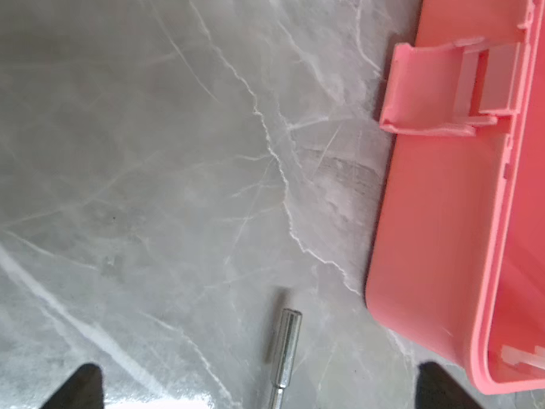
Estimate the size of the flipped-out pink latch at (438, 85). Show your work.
Physical span: about 6.4 cm
Edges: (387, 84), (516, 88)
Apparent span = sqrt((516 - 387)^2 + (88 - 84)^2) = 129 px
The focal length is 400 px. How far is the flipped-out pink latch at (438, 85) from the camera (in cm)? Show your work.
Distance from the camera = focal length * physical span / apparent span = 400 * 6.4 / 129 = 19.8 cm
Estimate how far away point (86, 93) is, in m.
0.147
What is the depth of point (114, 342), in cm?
15.7
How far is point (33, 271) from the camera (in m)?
0.140
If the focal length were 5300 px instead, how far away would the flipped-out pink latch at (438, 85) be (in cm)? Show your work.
Distance from the camera = focal length * physical span / apparent span = 5300 * 6.4 / 129 = 262.9 cm
